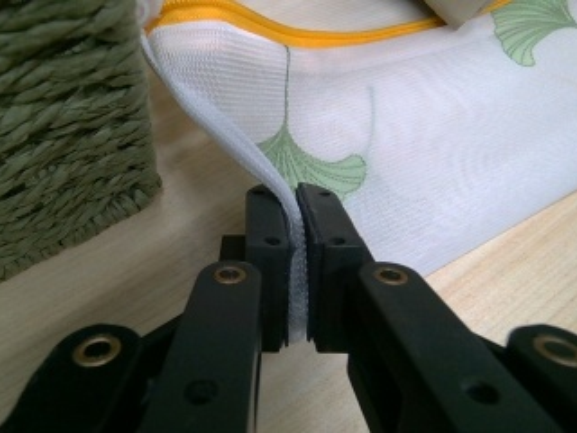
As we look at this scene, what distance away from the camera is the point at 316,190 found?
4.02 inches

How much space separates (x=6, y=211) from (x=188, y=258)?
48mm

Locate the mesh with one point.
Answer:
[293,262]

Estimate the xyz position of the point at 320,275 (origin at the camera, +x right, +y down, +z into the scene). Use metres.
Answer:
(0.006, 0.012, 0.081)

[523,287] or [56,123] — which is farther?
[523,287]

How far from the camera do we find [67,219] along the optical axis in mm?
94

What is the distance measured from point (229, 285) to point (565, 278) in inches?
4.66

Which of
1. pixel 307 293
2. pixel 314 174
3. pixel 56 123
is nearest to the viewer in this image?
pixel 56 123

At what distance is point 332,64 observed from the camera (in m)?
0.145

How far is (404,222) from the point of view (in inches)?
4.61

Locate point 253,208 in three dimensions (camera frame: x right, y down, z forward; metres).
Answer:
(-0.009, -0.002, 0.094)

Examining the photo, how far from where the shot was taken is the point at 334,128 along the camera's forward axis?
0.133m

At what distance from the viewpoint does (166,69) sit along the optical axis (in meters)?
0.104

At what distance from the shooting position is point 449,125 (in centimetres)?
14.6

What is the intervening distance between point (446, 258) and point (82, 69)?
11.3 cm

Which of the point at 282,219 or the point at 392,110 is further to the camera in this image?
the point at 392,110

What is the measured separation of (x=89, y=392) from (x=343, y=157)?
0.310ft

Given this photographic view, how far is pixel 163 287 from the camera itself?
0.108 meters
